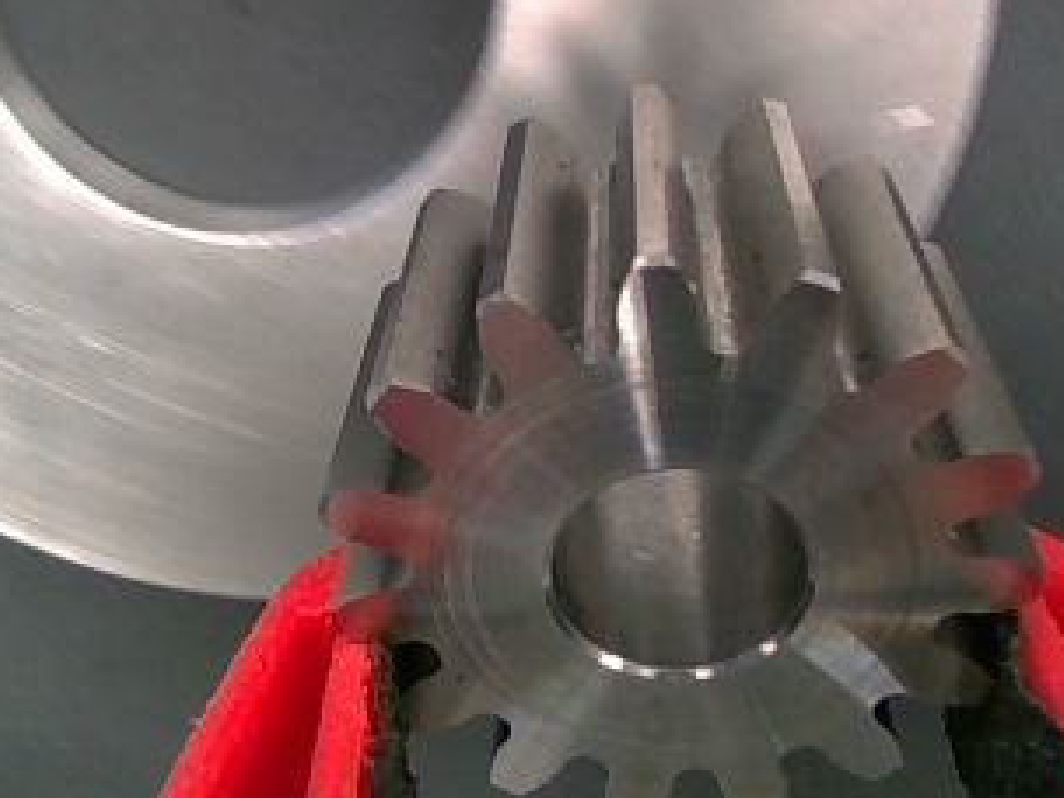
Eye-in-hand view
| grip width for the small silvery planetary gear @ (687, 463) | 4.0 cm. |
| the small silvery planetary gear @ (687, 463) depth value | 7.7 cm. |
